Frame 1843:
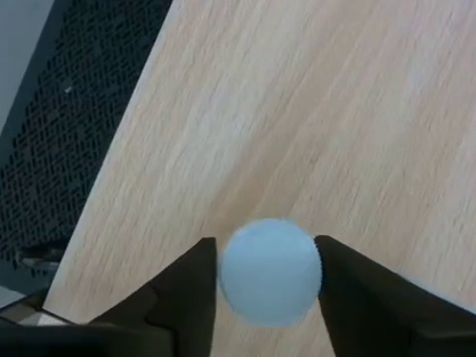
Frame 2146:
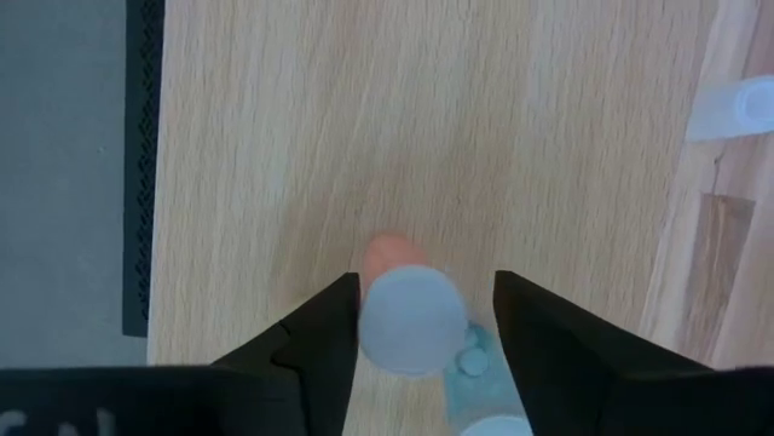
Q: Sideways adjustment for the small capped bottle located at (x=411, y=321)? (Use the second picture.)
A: 0.5 cm to the left
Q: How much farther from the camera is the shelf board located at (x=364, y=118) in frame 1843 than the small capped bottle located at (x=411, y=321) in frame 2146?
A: 6.3 cm
